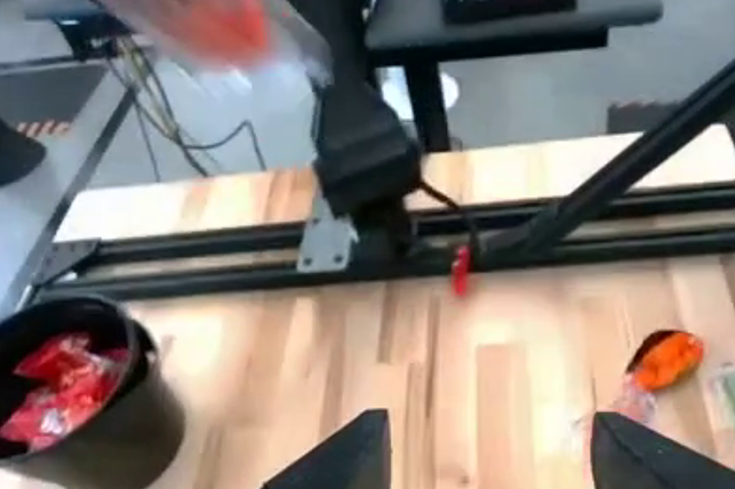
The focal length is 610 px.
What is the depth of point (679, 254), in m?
0.559
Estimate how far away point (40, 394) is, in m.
0.498
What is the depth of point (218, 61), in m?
0.119
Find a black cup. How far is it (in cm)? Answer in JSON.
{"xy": [113, 456], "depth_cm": 44.6}
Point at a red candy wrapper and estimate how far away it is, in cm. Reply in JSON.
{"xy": [79, 373], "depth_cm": 49.0}
